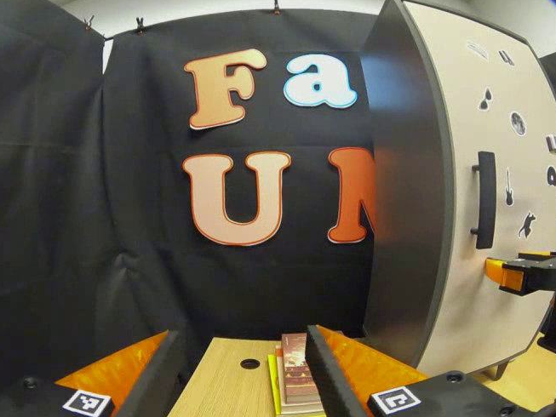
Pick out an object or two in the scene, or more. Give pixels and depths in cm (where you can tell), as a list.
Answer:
- dark vertical handle [485, 201]
- cabinet [412, 190]: 11.9 cm

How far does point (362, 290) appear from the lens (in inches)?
8.06

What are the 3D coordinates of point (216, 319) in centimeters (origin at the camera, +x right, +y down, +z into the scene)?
(-5.2, 11.2, 21.9)

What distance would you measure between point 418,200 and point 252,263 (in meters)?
0.139

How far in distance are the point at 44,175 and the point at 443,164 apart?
0.243 meters

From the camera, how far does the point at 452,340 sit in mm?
92

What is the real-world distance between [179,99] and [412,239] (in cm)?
21.4

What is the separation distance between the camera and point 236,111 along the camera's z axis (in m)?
0.208

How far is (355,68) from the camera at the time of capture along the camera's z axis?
207 millimetres

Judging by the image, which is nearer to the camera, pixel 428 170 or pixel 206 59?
pixel 428 170

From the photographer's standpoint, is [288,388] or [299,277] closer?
[288,388]

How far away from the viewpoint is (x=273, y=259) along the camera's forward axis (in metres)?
0.208

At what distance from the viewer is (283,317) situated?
210 millimetres

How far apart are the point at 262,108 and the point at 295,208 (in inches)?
3.78

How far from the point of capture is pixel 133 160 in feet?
0.677

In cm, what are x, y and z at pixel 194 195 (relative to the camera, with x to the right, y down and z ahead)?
(-6.7, -1.2, 21.1)

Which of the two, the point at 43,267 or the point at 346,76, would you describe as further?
the point at 346,76

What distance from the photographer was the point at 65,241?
16.2cm
